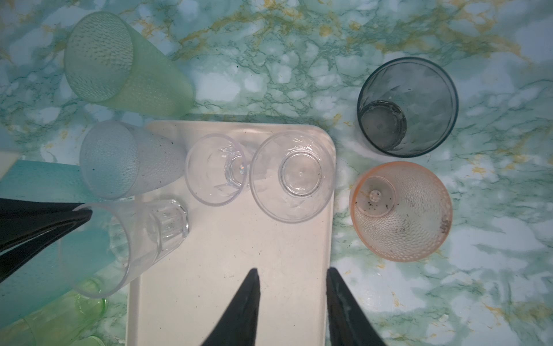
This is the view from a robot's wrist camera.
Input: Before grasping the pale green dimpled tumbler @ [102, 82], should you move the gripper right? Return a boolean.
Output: false
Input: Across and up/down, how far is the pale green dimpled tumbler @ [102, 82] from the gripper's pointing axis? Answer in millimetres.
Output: left: 172mm / up: 73mm
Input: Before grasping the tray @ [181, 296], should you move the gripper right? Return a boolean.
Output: false
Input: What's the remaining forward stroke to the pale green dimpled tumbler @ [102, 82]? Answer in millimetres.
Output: 133mm
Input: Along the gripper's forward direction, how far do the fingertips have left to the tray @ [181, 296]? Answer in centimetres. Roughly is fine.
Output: 10cm
